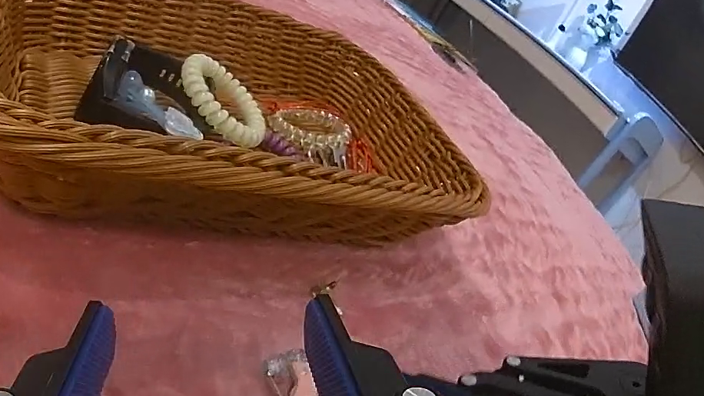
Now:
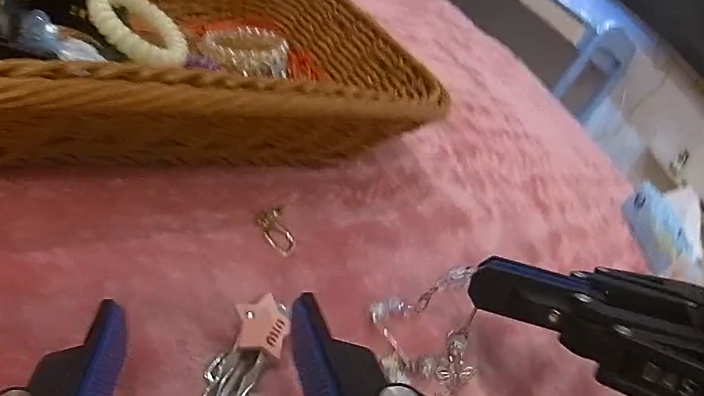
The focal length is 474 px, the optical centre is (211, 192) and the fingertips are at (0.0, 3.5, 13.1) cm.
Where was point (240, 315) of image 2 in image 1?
[294, 372]
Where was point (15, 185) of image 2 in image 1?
[101, 235]
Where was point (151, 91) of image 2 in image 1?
[248, 174]
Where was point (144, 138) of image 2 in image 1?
[223, 208]
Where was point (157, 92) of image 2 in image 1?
[254, 176]
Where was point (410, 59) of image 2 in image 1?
[457, 153]
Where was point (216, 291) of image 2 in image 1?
[274, 353]
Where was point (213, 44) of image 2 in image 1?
[284, 122]
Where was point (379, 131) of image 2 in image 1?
[424, 222]
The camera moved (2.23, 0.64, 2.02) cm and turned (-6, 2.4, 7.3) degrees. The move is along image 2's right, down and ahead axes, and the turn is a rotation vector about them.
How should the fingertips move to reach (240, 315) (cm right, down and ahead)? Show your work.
Same point in image 1: (294, 372)
Lens distortion: too large to triangulate
Depth ~ 16.2 cm
Right of the camera = (x - centre x) * depth / focal length = (240 - 211) * 16.2 / 474 = 1.0 cm
Down from the camera = (y - centre y) * depth / focal length = (315 - 192) * 16.2 / 474 = 4.2 cm
Offset = (right, down, depth) - fingertips = (1.0, 4.2, 16.2) - (0.0, 3.5, 13.1) = (1.0, 0.7, 3.1) cm
Between the fingers? no
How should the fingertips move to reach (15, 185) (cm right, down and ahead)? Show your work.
Same point in image 1: (101, 235)
Lens distortion: too large to triangulate
Depth ~ 16.8 cm
Right of the camera ~ -7.4 cm
Down from the camera ~ -0.3 cm
Offset = (right, down, depth) - fingertips = (-7.4, -0.3, 16.8) - (0.0, 3.5, 13.1) = (-7.4, -3.8, 3.7) cm
Between the fingers? no
